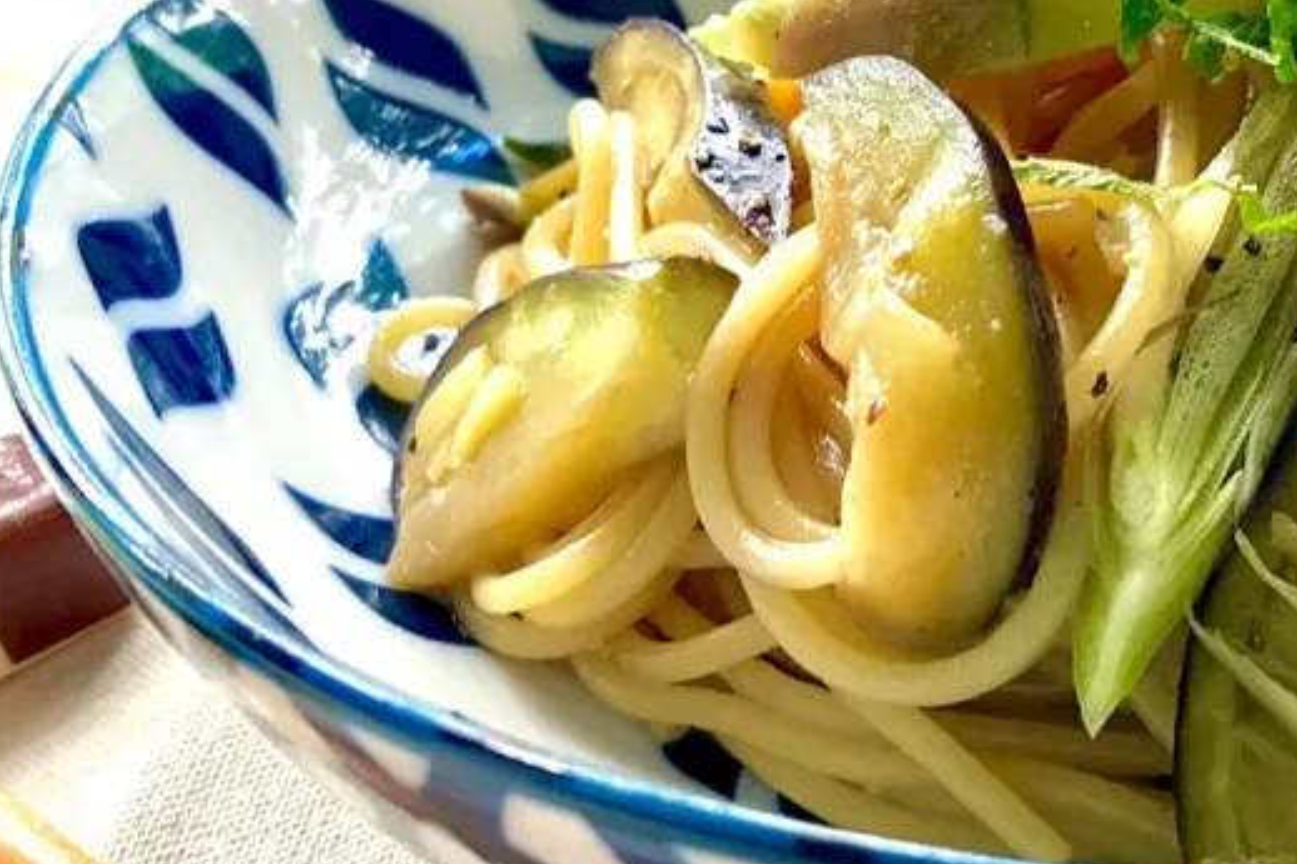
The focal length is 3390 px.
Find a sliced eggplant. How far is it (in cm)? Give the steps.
Pixel: (932, 354)
Opposite edges: (892, 58), (962, 639)
Span in the image = sqrt((962 - 892)**2 + (639 - 58)**2) = 585 px
Actual span ~ 4.6 cm
Depth = focal length * actual span / span in the image = 3390 * 4.6 / 585 = 26.7 cm
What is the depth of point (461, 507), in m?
0.29
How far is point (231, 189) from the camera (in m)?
0.33
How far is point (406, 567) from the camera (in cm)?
29.2
